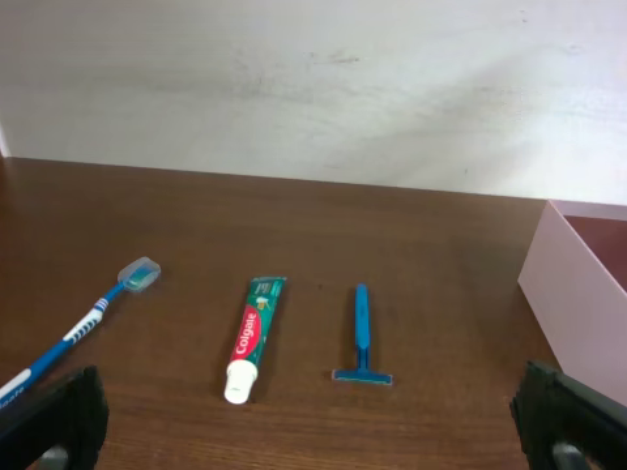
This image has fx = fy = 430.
Need depth of the cap at (242, 372) from the camera.
(A) 21.2 inches
(B) 11.3 inches
-> (B)
How far from the tips of my gripper is the toothbrush at (140, 273)?
(A) 13.2 inches
(B) 7.1 inches
(C) 24.9 inches
-> (A)
How far would my fingertips travel in a straight line to get to the toothpaste tube at (265, 286)?
(A) 3.0 inches
(B) 5.8 inches
(C) 11.3 inches
(D) 1.5 inches
-> (C)
Lateral shift needed to align the end effector with the cap at (242, 372)?
(A) right: 1.9 inches
(B) left: 1.9 inches
-> (B)
